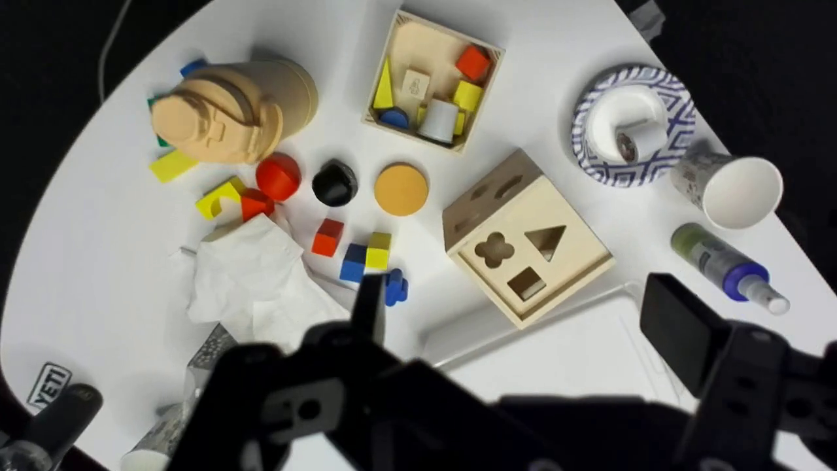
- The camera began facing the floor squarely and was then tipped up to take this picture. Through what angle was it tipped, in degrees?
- 21 deg.
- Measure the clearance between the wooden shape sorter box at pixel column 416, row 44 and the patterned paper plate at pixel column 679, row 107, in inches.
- 4.4 inches.
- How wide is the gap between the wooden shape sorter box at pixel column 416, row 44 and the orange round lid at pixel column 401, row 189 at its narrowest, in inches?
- 1.4 inches.
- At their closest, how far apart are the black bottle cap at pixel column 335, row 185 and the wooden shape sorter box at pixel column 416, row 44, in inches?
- 2.6 inches.
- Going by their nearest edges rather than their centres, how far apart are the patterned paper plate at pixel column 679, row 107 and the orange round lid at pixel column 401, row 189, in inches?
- 7.6 inches.
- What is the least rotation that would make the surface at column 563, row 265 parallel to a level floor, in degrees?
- 1 deg.
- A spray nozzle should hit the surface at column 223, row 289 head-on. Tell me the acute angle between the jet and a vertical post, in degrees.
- 15 deg.
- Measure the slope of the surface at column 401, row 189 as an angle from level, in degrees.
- 1 deg.
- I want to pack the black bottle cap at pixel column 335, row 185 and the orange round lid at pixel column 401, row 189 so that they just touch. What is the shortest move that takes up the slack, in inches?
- 1.0 inches.
